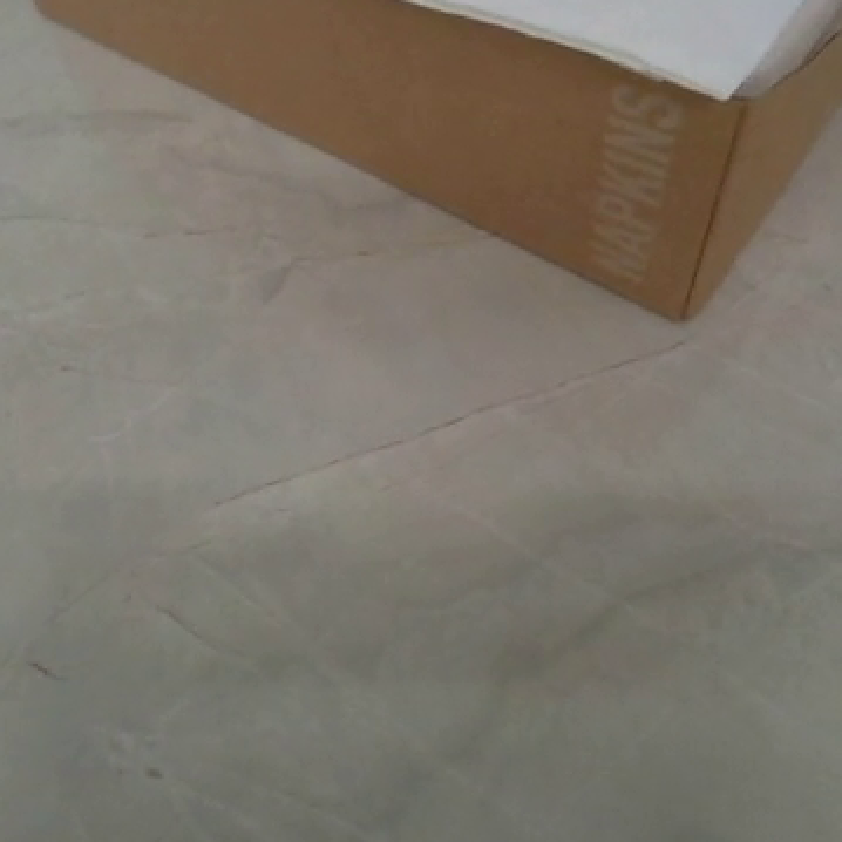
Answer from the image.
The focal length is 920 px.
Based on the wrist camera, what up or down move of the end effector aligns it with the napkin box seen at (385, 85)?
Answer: You need 0.038 m up.
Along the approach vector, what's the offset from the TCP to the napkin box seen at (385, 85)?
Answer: 0.121 m or so.
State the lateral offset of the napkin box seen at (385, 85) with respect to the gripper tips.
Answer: It's 0.007 m to the left.
